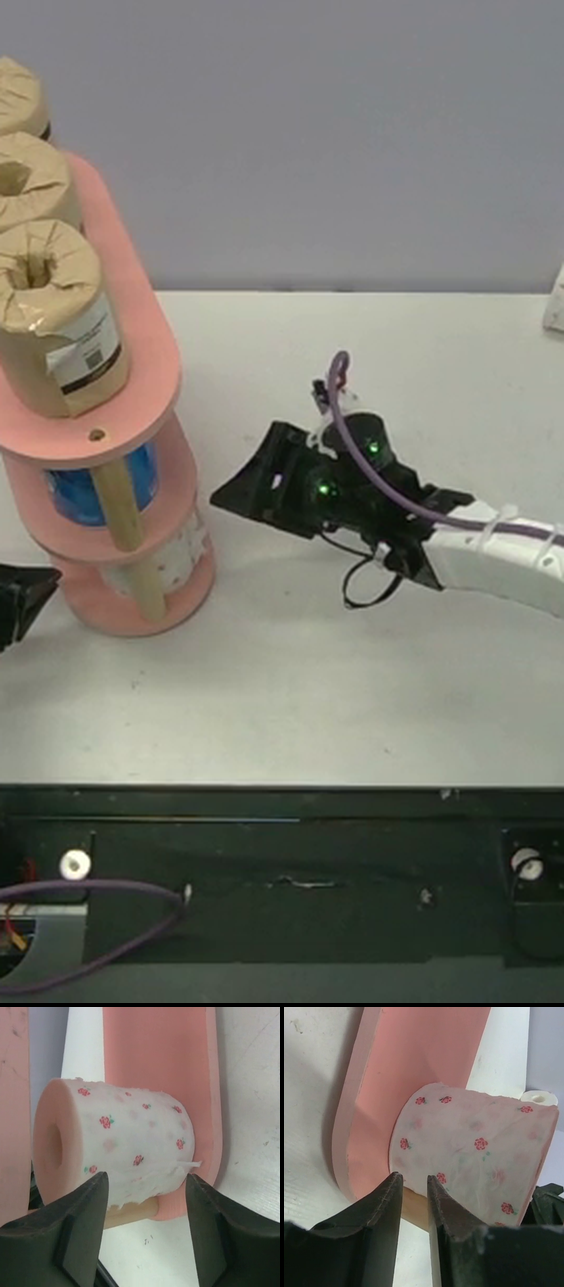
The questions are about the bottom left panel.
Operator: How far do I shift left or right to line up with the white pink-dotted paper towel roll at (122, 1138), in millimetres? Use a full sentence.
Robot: The left-right offset of the white pink-dotted paper towel roll at (122, 1138) with respect to the end effector is 17 millimetres left.
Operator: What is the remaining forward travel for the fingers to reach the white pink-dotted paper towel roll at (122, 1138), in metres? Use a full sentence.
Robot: The approach depth from the fingertips to the white pink-dotted paper towel roll at (122, 1138) is about 0.038 metres.
